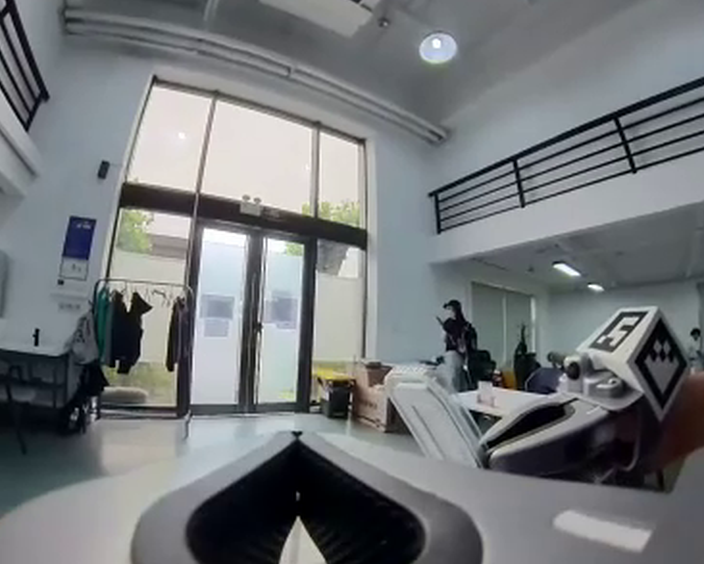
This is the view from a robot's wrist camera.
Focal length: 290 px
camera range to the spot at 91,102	225.4 cm
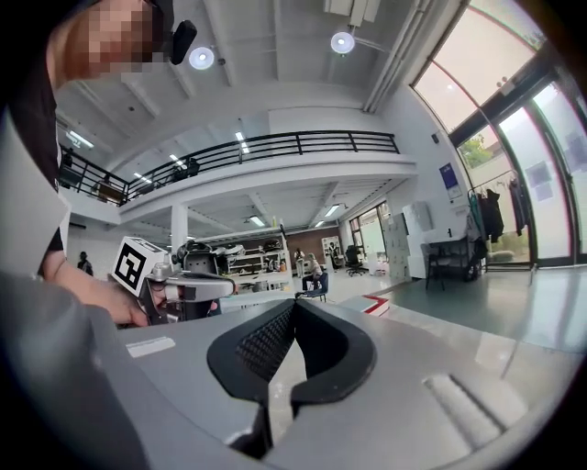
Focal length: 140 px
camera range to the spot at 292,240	644.4 cm
